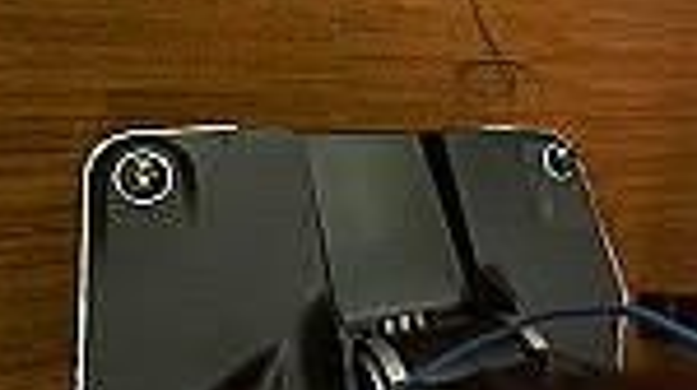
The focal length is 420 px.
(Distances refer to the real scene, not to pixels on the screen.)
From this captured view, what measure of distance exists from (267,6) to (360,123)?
291 millimetres

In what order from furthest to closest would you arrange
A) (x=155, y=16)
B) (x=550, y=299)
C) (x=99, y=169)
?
(x=155, y=16) > (x=550, y=299) > (x=99, y=169)

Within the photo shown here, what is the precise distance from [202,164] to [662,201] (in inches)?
44.52

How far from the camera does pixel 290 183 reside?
0.478m

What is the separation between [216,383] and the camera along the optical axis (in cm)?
40.4

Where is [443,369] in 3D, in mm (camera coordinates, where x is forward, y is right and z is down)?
(364, 82, 149)

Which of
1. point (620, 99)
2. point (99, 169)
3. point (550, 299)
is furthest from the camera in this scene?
point (620, 99)

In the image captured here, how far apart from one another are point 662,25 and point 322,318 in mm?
1174

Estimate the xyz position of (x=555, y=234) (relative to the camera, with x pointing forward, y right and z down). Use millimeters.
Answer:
(586, 287, 55)

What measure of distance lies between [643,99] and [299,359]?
3.404 ft

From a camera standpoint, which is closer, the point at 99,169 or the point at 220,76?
the point at 99,169

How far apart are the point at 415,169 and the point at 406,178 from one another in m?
0.021

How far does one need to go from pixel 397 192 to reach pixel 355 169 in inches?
2.50

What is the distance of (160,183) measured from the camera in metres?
0.426

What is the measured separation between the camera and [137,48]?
738 mm

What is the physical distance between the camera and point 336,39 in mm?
855

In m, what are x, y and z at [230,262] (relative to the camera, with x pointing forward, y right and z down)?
(0.435, -0.122, 0.069)

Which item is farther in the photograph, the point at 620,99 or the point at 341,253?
the point at 620,99

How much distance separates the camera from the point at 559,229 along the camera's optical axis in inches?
23.27

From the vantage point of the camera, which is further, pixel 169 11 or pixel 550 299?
pixel 169 11

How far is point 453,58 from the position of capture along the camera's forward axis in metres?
0.941

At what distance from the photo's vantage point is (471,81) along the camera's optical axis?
95.0 centimetres

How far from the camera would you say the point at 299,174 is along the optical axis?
1.589 feet
